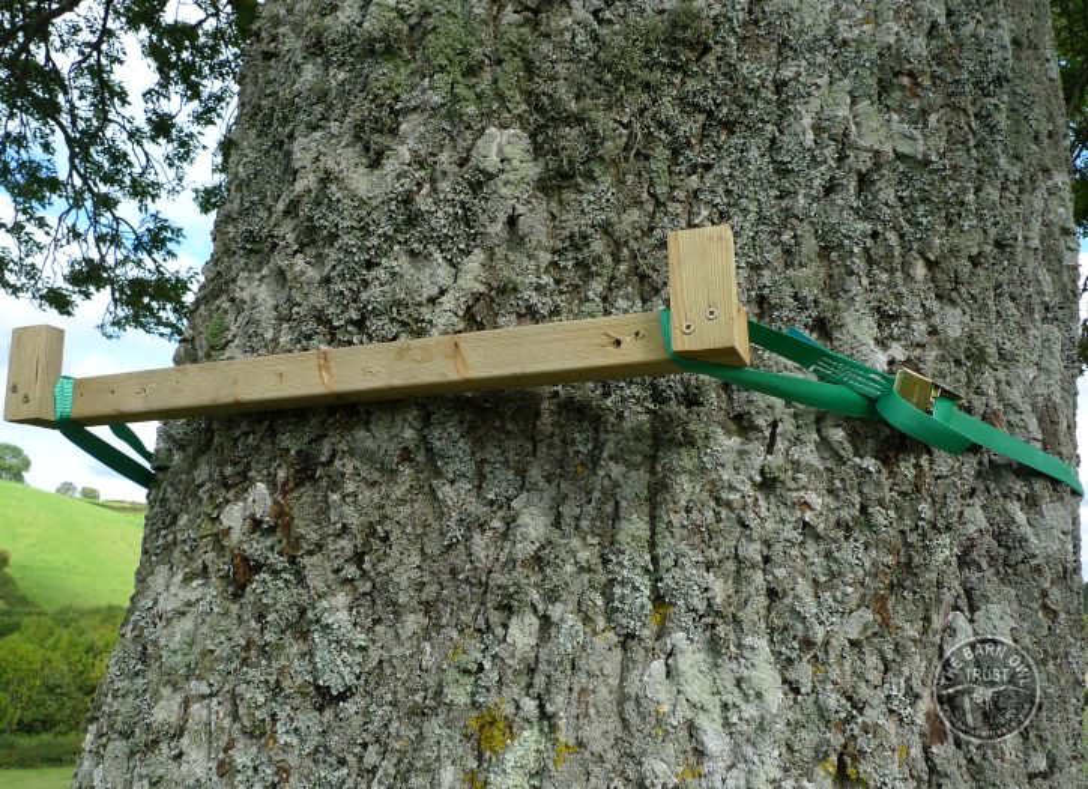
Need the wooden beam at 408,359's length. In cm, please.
about 56.5 centimetres

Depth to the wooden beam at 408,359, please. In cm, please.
about 95.0 centimetres

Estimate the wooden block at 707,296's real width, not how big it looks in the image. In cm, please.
about 4.8 centimetres

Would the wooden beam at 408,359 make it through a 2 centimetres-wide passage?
no

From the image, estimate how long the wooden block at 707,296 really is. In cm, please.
about 9.6 centimetres

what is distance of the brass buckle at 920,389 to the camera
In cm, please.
about 97.2 centimetres

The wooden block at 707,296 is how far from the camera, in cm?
about 88.5 centimetres

